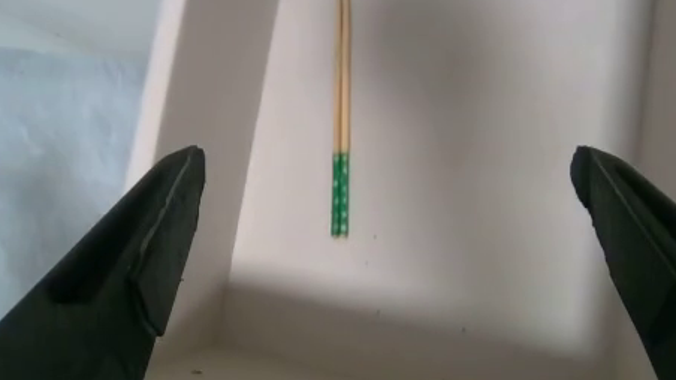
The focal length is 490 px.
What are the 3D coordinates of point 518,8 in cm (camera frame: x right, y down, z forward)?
(14.6, -14.8, 38.4)

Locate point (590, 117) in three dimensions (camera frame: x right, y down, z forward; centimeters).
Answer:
(19.4, -5.6, 36.6)

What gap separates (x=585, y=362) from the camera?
0.38 m

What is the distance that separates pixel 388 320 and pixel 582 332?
0.510 feet

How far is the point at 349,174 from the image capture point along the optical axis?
17.53 inches

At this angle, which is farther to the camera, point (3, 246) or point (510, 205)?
point (3, 246)

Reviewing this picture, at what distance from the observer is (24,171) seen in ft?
3.24

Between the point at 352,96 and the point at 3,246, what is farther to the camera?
the point at 3,246

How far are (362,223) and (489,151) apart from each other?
127mm

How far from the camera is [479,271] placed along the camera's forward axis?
408mm

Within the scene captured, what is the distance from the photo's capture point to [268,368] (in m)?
0.42

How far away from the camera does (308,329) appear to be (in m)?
0.44

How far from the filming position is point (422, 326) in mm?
418

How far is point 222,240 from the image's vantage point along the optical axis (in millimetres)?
453

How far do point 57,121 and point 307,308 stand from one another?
0.77 metres

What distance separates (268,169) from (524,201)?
23.2 cm

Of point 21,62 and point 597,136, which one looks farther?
point 21,62
